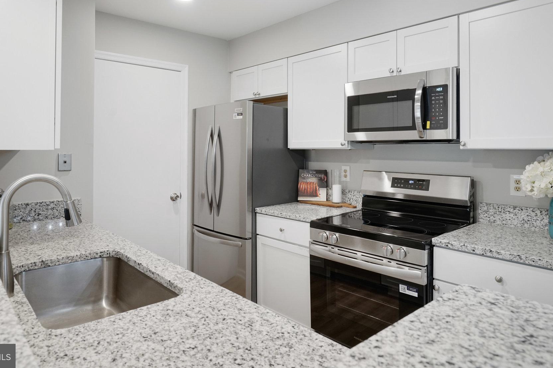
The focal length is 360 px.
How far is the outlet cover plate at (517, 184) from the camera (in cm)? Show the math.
Opposite edges: (517, 174), (517, 196)
Real span ≈ 12.3 cm
Apparent span = 196 - 174 = 22 px
Depth = focal length × real span / apparent span = 360 × 12.3 / 22 = 201.3 cm
